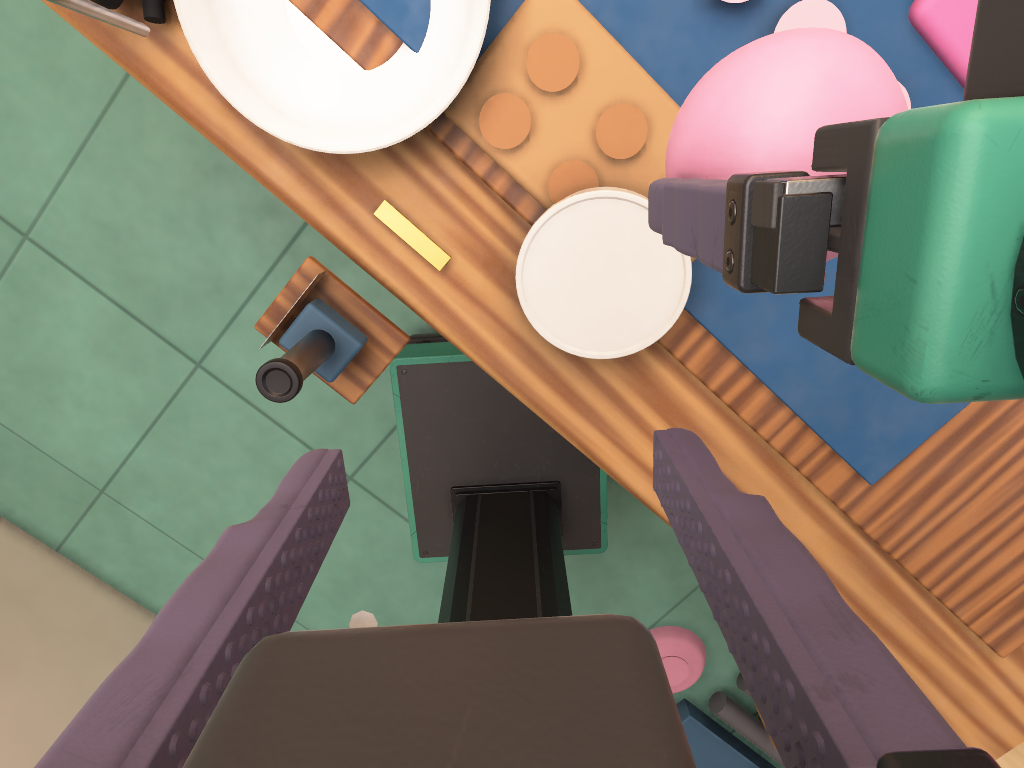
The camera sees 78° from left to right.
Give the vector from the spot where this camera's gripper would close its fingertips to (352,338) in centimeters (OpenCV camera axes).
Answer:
(-13.9, -6.3, 39.5)

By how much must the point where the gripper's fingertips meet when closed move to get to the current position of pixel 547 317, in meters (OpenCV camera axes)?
(0.036, -0.083, 0.413)

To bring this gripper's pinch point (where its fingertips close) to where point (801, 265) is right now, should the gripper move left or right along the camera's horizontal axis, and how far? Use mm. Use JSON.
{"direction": "right", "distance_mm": 54}

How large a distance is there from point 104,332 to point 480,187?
117.7 cm

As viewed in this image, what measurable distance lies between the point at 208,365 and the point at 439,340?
0.54 m

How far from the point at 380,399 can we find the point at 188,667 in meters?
1.36

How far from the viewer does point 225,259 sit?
1326mm

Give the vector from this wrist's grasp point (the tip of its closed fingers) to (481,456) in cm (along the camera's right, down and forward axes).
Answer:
(-5.5, 11.7, 103.8)

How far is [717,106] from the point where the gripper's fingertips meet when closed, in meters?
0.14

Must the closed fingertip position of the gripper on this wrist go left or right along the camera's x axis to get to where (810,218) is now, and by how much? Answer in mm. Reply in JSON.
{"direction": "right", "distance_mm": 54}

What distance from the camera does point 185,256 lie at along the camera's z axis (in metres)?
1.32

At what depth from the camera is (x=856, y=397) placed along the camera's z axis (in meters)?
0.63

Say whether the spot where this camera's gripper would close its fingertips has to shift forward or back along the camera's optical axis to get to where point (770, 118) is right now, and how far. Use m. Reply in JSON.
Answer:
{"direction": "forward", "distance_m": 0.025}

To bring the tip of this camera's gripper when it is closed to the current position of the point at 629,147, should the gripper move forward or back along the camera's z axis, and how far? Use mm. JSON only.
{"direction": "forward", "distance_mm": 374}

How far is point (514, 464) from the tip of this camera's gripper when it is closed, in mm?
1052

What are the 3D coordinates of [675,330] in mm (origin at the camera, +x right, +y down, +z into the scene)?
(158, -52, 609)

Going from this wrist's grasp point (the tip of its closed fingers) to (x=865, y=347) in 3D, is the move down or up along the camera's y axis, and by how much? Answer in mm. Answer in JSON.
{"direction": "up", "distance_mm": 28}

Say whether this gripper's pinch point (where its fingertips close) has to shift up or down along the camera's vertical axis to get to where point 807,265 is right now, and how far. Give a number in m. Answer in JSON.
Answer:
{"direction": "up", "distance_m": 0.043}

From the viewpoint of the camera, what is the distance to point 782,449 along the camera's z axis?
649 mm

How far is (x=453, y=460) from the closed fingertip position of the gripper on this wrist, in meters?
1.05
